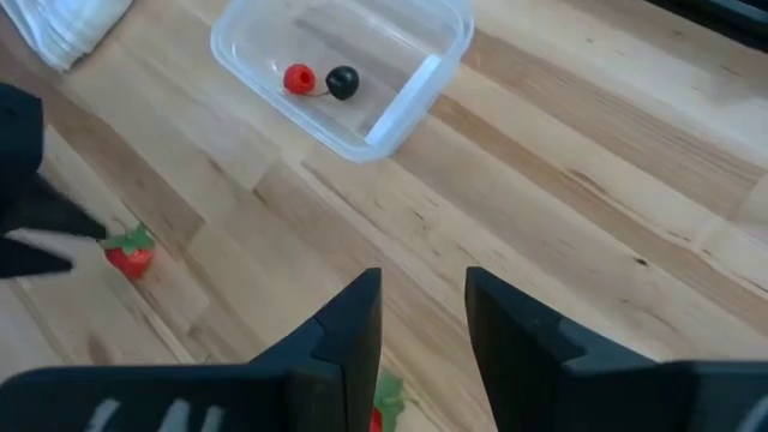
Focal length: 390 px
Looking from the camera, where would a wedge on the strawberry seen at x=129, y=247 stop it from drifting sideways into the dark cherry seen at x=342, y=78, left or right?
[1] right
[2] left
[1] right
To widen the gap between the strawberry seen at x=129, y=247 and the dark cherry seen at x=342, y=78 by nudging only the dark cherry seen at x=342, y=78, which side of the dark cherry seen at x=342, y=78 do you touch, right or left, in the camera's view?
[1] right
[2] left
[2] left
